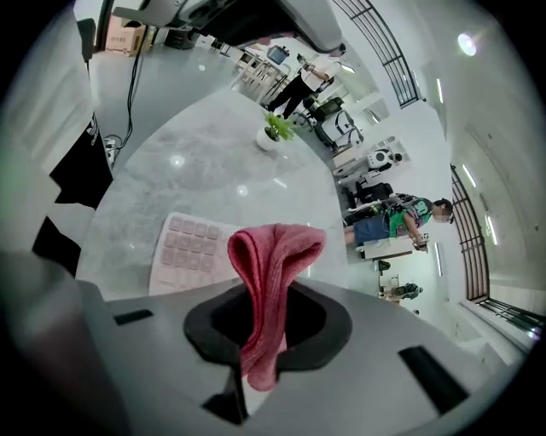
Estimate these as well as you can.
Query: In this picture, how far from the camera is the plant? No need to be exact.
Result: 28 centimeters.
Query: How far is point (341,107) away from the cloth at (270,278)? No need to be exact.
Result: 399 centimeters.
